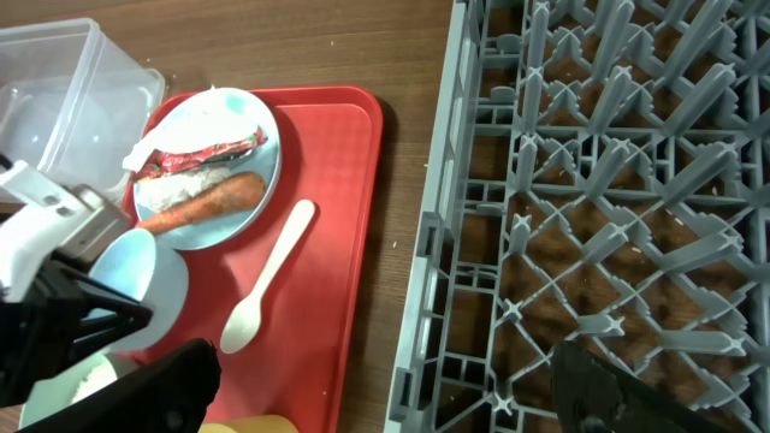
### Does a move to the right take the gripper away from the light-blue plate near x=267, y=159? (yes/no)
yes

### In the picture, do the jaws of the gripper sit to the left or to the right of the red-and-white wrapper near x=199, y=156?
right

